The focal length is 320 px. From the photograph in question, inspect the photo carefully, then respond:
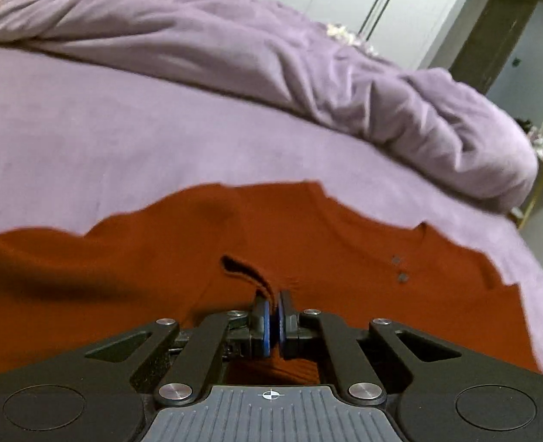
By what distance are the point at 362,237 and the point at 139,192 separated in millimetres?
226

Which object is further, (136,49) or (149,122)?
(136,49)

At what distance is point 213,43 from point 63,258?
425mm

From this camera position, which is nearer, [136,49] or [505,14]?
[136,49]

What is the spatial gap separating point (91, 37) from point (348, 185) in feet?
1.59

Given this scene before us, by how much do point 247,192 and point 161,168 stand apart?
88 millimetres

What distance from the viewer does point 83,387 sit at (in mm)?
55

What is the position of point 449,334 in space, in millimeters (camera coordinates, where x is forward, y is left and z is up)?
(261, -171, -109)

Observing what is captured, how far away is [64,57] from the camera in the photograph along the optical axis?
16.51 inches

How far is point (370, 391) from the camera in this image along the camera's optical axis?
0.06 m

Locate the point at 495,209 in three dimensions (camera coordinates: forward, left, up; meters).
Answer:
(0.616, -0.518, 0.027)

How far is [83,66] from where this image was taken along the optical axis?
0.41m

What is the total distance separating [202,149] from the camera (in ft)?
1.16

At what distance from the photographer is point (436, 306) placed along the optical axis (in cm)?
28.9

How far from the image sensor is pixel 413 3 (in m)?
1.56

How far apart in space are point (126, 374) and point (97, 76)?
484 millimetres

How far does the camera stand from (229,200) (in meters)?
0.28

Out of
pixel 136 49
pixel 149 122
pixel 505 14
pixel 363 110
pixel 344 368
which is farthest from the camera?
pixel 505 14

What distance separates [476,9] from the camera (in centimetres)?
261.1

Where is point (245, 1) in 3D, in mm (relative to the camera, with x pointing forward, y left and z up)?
(604, 59, 494)

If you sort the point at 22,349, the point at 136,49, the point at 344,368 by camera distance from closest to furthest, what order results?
the point at 344,368 < the point at 22,349 < the point at 136,49

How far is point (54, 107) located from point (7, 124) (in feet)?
0.22

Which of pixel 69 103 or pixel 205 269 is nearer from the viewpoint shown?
pixel 205 269
